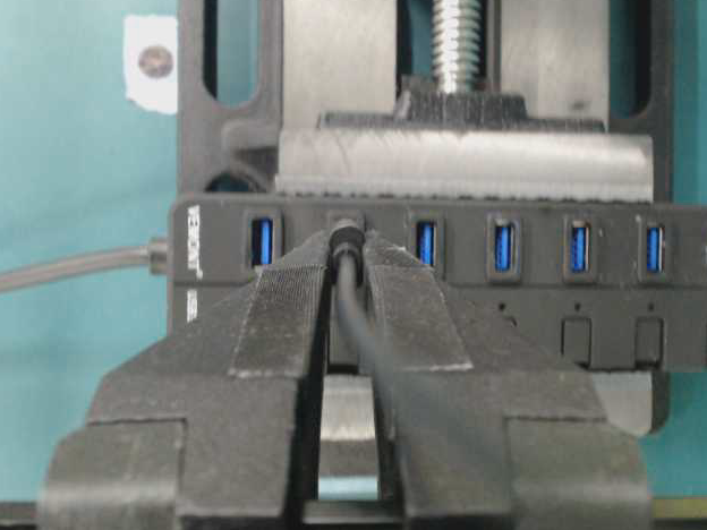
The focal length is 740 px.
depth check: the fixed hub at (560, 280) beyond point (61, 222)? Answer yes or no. no
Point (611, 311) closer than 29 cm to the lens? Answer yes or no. yes
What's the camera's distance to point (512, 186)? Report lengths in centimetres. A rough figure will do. about 19 cm
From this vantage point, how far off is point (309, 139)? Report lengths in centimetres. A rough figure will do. about 19 cm
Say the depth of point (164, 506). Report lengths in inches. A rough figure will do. about 3 in
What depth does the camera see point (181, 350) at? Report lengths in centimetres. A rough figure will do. about 10 cm
